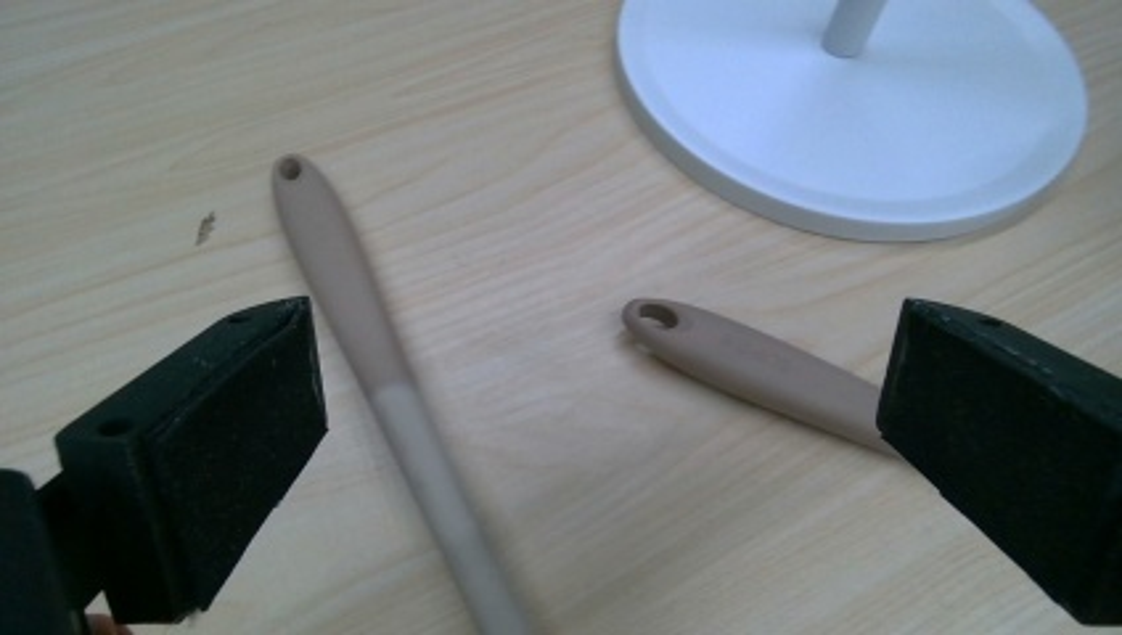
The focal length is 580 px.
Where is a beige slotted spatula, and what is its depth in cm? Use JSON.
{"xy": [760, 371], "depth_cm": 18.1}
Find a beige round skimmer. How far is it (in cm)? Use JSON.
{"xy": [385, 384], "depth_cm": 17.8}
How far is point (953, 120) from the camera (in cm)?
24.4
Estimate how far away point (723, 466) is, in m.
0.18
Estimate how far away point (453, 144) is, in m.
0.25
